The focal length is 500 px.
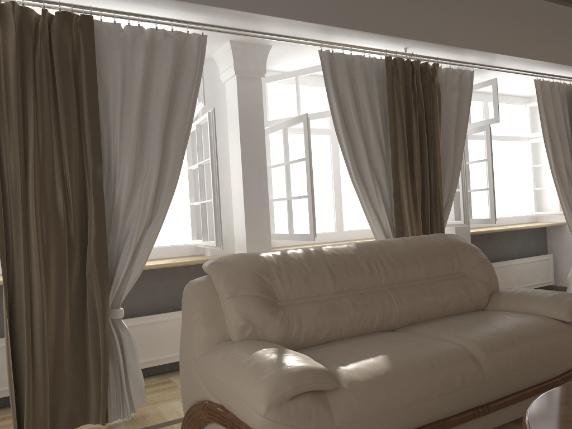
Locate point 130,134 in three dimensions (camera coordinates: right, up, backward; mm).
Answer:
(-867, 444, -2761)

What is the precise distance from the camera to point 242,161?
11.5 ft

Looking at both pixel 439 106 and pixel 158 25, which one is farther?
pixel 439 106

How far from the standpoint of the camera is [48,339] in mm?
2471

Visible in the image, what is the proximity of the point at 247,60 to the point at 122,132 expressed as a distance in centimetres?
118

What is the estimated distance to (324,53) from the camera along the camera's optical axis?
3.43 meters

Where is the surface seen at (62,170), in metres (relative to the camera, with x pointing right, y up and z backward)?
(-1.15, 0.23, -2.55)

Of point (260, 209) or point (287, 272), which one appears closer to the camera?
point (287, 272)

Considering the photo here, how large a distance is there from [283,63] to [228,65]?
640 millimetres

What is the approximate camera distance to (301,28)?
3263 millimetres

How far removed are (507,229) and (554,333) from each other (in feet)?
9.50

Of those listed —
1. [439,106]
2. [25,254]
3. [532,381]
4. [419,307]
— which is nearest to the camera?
[532,381]

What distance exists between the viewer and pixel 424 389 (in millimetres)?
1935

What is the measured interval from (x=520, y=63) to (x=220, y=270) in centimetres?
356

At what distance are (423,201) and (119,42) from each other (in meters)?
2.41

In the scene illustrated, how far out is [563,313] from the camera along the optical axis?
8.34 ft

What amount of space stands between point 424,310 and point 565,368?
0.70 meters

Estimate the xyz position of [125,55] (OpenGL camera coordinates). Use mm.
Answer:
(-897, 894, -2778)

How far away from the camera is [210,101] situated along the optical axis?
12.4ft

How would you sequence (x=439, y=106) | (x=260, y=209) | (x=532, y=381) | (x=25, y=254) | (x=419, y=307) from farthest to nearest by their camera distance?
(x=439, y=106) → (x=260, y=209) → (x=419, y=307) → (x=25, y=254) → (x=532, y=381)

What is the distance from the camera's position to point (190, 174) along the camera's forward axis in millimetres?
3758

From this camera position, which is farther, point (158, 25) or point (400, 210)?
point (400, 210)

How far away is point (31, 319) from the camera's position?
8.02ft
